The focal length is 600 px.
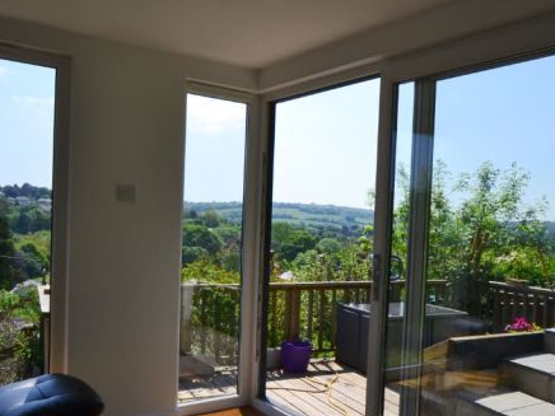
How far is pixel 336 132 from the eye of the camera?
3.68 meters

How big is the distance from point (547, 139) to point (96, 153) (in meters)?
2.48

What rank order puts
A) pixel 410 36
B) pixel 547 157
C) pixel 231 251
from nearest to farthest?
pixel 547 157 → pixel 410 36 → pixel 231 251

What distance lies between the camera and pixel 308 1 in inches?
107

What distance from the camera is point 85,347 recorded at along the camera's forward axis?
358 centimetres

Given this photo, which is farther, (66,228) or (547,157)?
(66,228)

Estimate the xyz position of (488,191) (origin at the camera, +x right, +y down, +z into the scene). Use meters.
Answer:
(0.92, -0.07, 2.52)

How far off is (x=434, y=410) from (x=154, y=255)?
1.95 metres

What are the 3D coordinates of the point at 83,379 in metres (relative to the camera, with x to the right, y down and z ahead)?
(-1.11, 1.00, 3.58)

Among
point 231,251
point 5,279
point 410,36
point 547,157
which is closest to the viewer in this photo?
point 547,157

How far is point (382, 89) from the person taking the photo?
3.09 meters

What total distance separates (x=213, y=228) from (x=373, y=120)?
1384 mm

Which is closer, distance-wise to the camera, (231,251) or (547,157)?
(547,157)

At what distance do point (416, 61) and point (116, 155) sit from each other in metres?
1.84

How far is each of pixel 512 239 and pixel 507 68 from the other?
0.73 metres

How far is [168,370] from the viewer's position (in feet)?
12.6

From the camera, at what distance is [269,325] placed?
15.3 ft

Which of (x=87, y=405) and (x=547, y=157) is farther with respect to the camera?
(x=87, y=405)

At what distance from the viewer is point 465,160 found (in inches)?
104

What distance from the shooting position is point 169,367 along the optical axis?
3851 mm

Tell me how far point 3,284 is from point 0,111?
94cm

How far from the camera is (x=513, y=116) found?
2.42 meters

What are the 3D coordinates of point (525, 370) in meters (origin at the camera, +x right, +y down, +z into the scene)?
(1.02, 0.67, 2.32)
